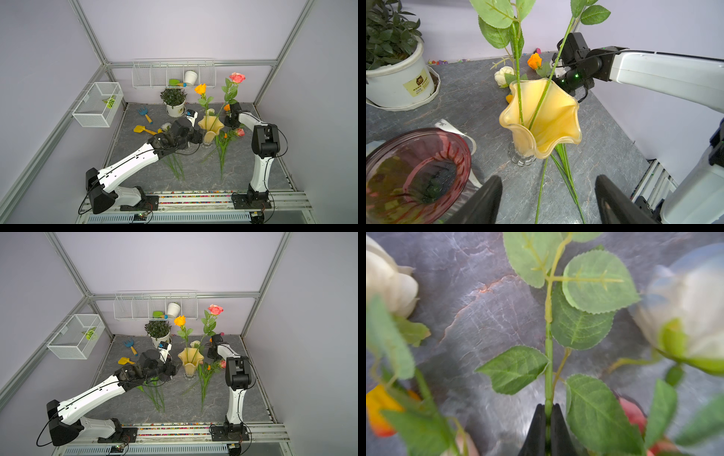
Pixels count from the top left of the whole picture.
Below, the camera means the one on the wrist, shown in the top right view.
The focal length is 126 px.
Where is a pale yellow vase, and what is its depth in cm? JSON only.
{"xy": [546, 120], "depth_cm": 28.6}
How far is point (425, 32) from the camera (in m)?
0.40
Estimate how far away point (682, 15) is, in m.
0.39
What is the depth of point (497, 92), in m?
0.47
